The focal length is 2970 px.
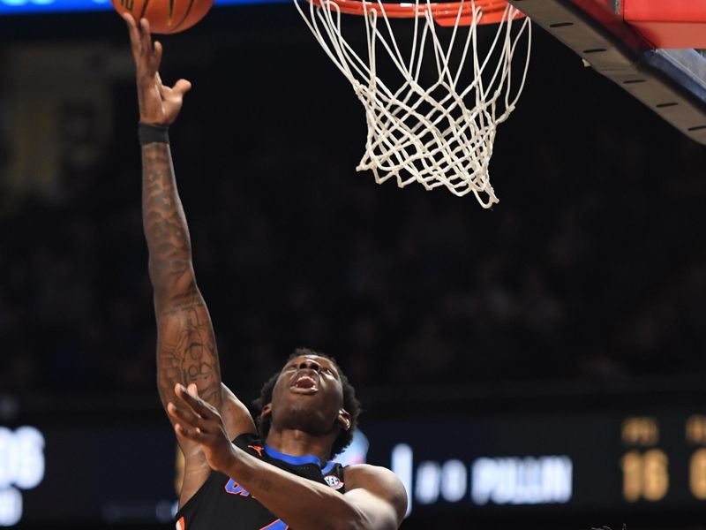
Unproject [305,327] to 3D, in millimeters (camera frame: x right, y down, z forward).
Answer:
(-298, 393, 18797)

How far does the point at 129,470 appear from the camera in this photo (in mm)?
16172

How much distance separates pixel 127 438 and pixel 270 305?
3.66 meters

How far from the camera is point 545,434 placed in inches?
605

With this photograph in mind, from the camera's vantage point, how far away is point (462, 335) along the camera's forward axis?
58.5 ft

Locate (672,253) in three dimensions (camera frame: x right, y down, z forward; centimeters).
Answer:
(209, -8, 1945)

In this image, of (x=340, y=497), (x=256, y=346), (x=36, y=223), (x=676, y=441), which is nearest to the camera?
(x=340, y=497)

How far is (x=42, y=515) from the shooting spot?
16141 millimetres

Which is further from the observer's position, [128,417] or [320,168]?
[320,168]

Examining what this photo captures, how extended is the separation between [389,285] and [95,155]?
628 cm

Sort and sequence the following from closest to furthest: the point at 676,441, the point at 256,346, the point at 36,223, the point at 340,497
the point at 340,497, the point at 676,441, the point at 256,346, the point at 36,223

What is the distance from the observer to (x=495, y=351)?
17.1 meters

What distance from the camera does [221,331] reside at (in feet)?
64.5

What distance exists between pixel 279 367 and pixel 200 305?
917 centimetres

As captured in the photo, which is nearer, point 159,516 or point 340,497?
point 340,497

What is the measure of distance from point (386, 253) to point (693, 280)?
8.38ft

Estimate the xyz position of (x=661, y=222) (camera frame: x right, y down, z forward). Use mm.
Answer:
(2040, -283, 19672)

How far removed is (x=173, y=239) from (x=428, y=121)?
3.00 ft

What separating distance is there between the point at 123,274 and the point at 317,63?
4.40 metres

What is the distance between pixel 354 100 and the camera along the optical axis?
24.5 m

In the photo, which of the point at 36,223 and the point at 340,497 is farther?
the point at 36,223

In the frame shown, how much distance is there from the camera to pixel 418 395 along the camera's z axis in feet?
51.7

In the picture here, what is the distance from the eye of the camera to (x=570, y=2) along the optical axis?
719 cm
